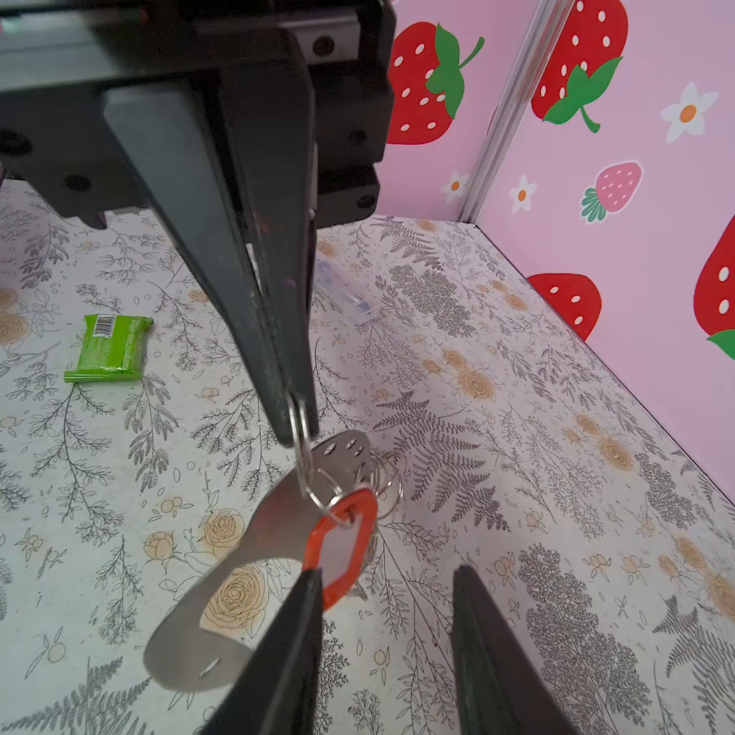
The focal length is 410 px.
To bring the tool in line with the barcode label, nudge it left.
The forward offset of the red-orange key from the gripper's fingertips along the gripper's axis is 1.9 centimetres.
The remaining forward travel before the fingers are even with the barcode label is 27.7 centimetres.
The TCP must translate sideways to align with the red-orange key, by 1.0 centimetres left.
